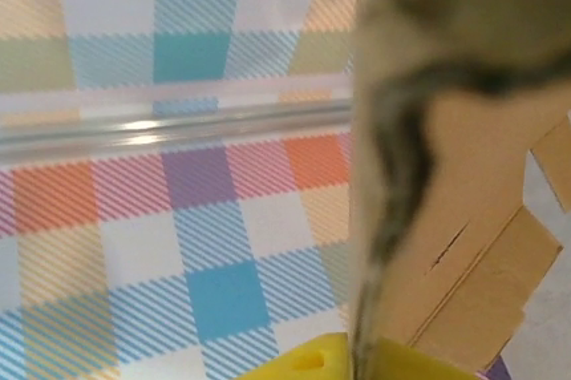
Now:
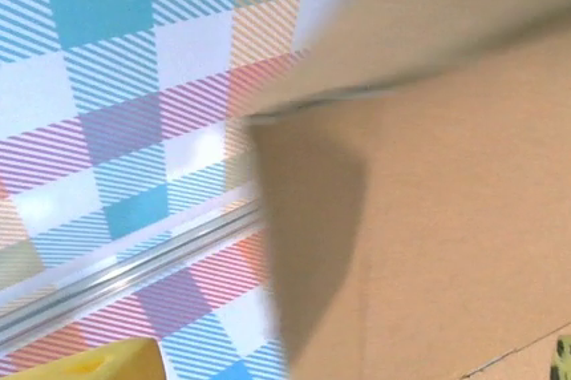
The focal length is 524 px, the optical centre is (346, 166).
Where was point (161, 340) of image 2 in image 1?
[173, 210]
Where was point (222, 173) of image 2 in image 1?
[292, 47]
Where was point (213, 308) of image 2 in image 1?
[238, 197]
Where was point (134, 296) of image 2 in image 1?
[159, 157]
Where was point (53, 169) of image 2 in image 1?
out of view
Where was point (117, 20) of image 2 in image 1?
out of view
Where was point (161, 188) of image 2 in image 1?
[223, 37]
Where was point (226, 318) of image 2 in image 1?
[247, 212]
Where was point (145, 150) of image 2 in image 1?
out of view
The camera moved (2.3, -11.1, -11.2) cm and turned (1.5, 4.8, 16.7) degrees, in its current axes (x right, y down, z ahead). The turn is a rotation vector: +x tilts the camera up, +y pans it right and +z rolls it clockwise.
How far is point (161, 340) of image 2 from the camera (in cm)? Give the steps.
Same point in image 1: (173, 210)
Lens distortion: small
With the camera's turn undone = (173, 210) rotated by (-1.5, -4.8, -16.7) degrees = (146, 281)
Parallax in y = 281 - 340 = -59 px
Pixels from centre = 281 - 166 = 115 px
Depth = (focal length · move down - pixels from centre · move ahead) / parallax = (524 · (-11.1) - 115 · (-11.2)) / (-59) = (-5816.4 - (-1288)) / (-59) = -4528.4 / (-59) = 76.8 cm
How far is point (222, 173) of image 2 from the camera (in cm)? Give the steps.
Same point in image 1: (292, 47)
Lens distortion: small
With the camera's turn undone = (292, 47) rotated by (-1.5, -4.8, -16.7) degrees = (218, 87)
Parallax in y = 87 - 173 = -86 px
Pixels from centre = 87 - 166 = -79 px
Depth = (focal length · move down - pixels from centre · move ahead) / parallax = (524 · (-11.1) - (-79) · (-11.2)) / (-86) = (-5816.4 - 884.8) / (-86) = -6701.2 / (-86) = 77.9 cm
